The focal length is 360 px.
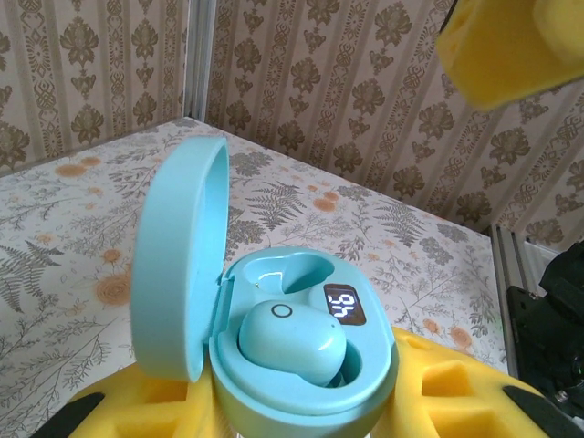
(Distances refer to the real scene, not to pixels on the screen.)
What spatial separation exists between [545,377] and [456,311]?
0.384 ft

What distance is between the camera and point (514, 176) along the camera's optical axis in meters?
0.68

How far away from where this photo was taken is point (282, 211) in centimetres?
58.7

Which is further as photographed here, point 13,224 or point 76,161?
point 76,161

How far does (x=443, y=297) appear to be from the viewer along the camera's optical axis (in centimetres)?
50.0

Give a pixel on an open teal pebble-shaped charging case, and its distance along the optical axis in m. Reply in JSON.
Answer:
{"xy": [182, 265], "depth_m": 0.053}

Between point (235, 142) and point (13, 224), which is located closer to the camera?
point (13, 224)

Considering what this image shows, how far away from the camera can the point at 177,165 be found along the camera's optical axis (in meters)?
0.06

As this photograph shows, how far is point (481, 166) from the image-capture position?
689 mm

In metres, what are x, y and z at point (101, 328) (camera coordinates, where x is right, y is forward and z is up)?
(-0.187, 0.341, -0.106)

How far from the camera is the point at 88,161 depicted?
1.884 ft

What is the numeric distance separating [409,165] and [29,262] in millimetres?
660

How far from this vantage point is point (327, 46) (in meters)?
0.70

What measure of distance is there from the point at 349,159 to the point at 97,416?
769 millimetres

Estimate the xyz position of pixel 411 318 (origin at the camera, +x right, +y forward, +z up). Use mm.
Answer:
(149, 451, -126)

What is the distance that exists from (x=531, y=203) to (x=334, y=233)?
415 mm

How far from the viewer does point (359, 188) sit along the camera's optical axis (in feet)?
2.38

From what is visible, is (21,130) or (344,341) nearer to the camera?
(344,341)
